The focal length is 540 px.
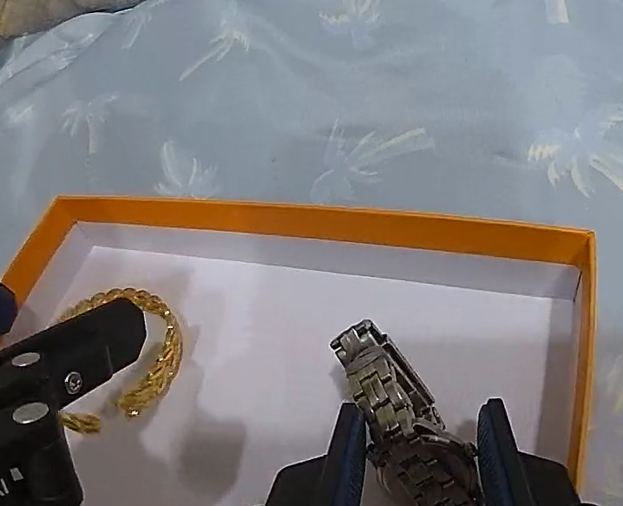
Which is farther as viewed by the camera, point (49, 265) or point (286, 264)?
point (49, 265)

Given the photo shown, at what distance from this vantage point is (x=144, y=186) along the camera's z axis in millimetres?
245

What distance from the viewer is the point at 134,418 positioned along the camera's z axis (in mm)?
168

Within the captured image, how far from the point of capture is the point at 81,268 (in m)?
0.224

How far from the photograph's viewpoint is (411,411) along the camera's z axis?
0.130 m

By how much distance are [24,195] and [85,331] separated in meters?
0.183

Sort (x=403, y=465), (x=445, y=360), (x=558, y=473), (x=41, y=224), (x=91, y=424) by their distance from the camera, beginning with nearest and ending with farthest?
(x=558, y=473), (x=403, y=465), (x=445, y=360), (x=91, y=424), (x=41, y=224)

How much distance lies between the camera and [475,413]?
13.6 cm

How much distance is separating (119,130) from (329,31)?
4.79 inches

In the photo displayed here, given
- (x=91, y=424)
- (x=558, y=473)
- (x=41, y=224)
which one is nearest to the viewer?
(x=558, y=473)

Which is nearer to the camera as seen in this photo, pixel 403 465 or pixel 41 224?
pixel 403 465

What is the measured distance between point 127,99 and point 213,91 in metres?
0.062

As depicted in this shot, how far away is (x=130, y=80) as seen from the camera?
29.5cm

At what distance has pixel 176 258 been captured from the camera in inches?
8.02

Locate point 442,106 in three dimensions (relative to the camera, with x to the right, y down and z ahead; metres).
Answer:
(0.048, -0.057, 0.197)

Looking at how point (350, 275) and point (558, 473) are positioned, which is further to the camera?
point (350, 275)

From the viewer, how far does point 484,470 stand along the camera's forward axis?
100 millimetres

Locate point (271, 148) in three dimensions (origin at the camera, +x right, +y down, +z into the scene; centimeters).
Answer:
(-1.8, -4.4, 22.7)

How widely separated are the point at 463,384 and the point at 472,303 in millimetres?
26

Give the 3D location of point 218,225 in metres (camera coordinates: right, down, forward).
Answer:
(-0.032, -0.010, 0.183)

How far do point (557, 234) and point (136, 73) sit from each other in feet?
0.847

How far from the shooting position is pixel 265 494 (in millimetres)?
140

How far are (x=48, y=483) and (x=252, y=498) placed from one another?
0.071 m
